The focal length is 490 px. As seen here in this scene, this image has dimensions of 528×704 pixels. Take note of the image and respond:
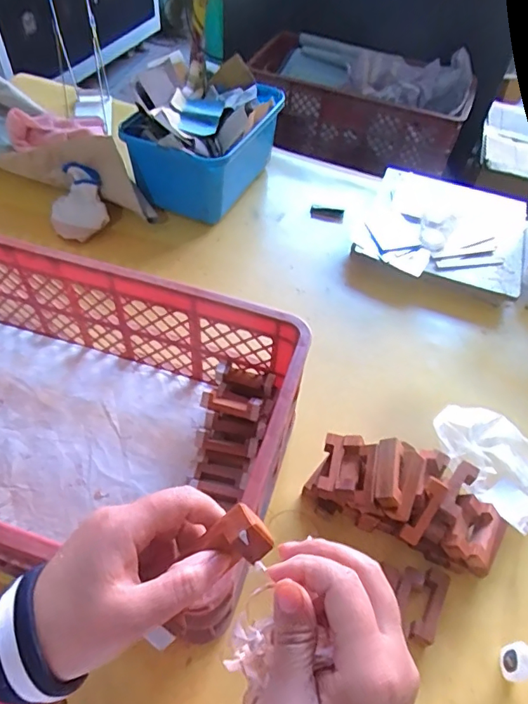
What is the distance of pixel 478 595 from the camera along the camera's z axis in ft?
1.830

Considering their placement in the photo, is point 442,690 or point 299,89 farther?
point 299,89

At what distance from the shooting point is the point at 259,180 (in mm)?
1007

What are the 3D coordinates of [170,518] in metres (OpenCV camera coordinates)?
(-0.049, 0.087, 0.255)

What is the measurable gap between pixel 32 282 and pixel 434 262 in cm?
64.7

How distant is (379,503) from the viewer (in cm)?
53.6

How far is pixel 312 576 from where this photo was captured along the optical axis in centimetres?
22.9

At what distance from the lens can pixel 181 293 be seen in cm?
57.7

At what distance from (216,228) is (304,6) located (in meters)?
1.026

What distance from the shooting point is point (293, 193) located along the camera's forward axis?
3.283 ft

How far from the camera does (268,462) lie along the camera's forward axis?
0.454 meters

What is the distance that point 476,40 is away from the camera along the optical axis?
133.4 cm

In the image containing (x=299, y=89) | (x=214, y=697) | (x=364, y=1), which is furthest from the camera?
(x=364, y=1)

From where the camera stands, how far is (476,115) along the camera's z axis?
60.78 inches

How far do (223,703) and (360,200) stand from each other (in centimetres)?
84.3

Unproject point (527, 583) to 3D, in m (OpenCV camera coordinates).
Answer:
(0.307, 0.270, 0.566)

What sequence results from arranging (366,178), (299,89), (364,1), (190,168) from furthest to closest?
(364,1) → (299,89) → (366,178) → (190,168)

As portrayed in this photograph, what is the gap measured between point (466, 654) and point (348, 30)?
5.554ft

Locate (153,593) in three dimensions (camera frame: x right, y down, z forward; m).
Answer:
(-0.052, 0.115, 0.230)

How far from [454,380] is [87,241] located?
0.679 m

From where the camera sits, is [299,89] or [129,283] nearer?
[129,283]

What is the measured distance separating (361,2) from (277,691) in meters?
1.758

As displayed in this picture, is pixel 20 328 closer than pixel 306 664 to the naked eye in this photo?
No
